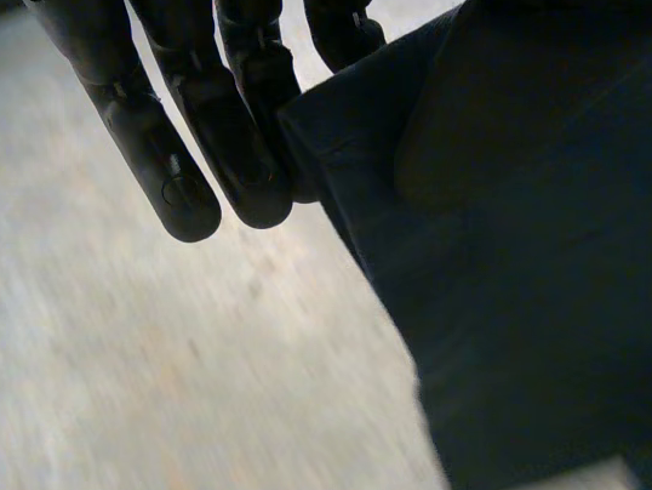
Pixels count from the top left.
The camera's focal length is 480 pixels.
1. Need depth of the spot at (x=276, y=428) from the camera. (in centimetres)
52.1 centimetres
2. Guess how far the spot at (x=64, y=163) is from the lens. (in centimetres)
80.0 centimetres
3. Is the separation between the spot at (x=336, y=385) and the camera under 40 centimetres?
no
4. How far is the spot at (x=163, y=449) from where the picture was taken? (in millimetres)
519 millimetres
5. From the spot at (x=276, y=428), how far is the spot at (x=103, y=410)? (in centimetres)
20.8 centimetres
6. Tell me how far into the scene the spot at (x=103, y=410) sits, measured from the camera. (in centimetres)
55.1 centimetres
